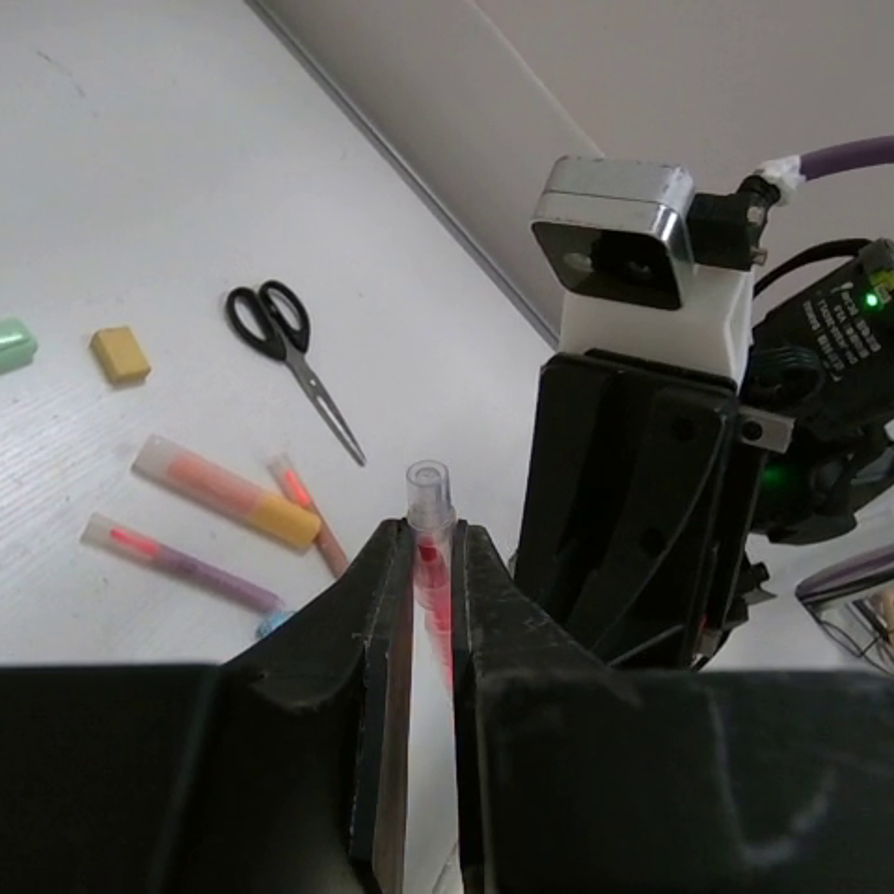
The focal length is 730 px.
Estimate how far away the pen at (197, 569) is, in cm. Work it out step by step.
Physical size ≈ 11.9 cm
Edge pixels: (86, 525), (283, 604)
Size in the image = √((283 − 86)² + (604 − 525)²) = 212 px
Distance from the camera = focal length × physical size ÷ size in the image = 730 × 11.9 ÷ 212 = 41.0 cm
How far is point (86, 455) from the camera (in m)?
0.414
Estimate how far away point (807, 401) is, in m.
0.259
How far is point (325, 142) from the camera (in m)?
0.692
